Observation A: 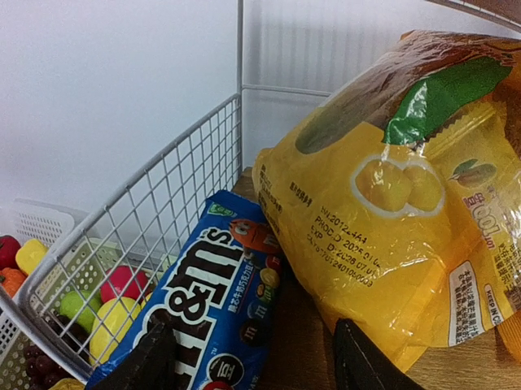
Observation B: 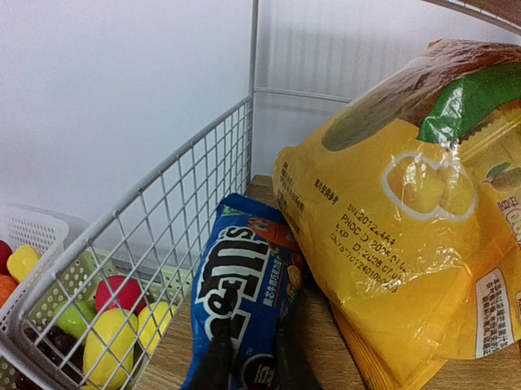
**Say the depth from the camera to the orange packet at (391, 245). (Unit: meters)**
0.079

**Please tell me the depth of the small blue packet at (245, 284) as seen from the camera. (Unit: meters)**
0.094

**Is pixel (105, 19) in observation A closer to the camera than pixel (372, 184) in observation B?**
No

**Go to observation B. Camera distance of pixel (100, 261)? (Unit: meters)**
0.368

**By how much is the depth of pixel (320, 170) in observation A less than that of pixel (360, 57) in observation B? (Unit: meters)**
0.133

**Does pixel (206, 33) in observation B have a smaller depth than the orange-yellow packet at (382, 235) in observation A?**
No

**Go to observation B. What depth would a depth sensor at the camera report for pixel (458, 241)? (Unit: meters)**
0.067

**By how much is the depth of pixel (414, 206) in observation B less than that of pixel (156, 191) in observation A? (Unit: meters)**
0.299

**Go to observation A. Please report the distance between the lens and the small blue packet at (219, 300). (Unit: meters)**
0.094

